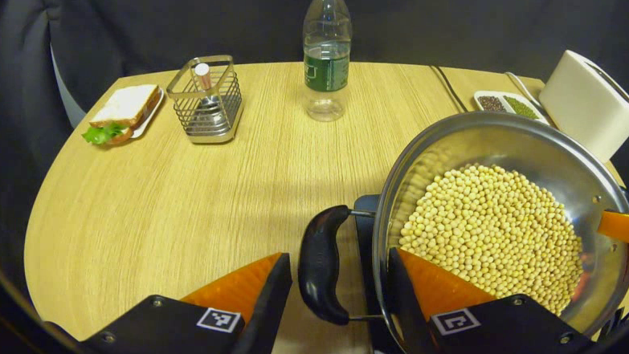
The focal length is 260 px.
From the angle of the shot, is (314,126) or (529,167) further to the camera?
(314,126)

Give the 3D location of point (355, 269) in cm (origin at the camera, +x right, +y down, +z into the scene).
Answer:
(3.6, 10.1, 22.8)

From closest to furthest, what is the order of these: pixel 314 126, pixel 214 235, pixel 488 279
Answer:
pixel 488 279 < pixel 214 235 < pixel 314 126

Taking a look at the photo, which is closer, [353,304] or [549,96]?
[353,304]

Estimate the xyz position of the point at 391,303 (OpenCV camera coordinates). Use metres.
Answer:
(0.036, 0.073, 0.111)

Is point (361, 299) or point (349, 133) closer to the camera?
point (361, 299)

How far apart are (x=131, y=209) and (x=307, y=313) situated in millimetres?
245

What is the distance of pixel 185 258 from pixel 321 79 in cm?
28.1

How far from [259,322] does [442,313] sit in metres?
0.066

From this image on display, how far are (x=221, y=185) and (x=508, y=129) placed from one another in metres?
0.311

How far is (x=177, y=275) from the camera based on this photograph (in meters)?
0.218

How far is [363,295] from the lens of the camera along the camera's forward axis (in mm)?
210

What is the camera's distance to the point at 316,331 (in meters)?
0.188

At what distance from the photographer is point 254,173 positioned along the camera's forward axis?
0.295m

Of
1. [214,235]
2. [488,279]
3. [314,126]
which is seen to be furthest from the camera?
[314,126]

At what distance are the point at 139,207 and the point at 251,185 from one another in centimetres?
15.2

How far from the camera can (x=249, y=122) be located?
0.352 meters

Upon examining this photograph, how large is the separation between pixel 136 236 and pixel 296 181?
209mm

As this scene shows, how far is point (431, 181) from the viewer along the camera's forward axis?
222 mm

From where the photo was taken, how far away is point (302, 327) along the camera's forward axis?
7.50 inches

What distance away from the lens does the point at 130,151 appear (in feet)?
1.063

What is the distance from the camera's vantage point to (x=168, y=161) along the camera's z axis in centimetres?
30.9

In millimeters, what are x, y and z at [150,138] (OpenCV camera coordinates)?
(-258, -57, 340)
